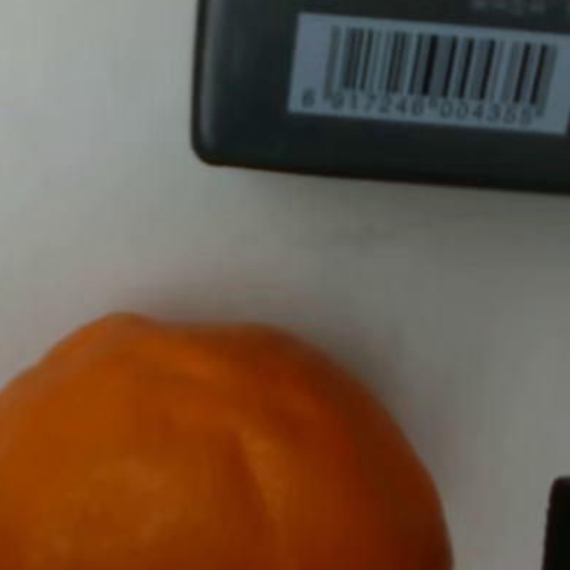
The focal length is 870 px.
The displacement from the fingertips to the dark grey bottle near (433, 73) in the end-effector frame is 27 millimetres right, 58 millimetres up and 24 millimetres forward.
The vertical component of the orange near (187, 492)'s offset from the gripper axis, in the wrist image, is 13 millimetres up.
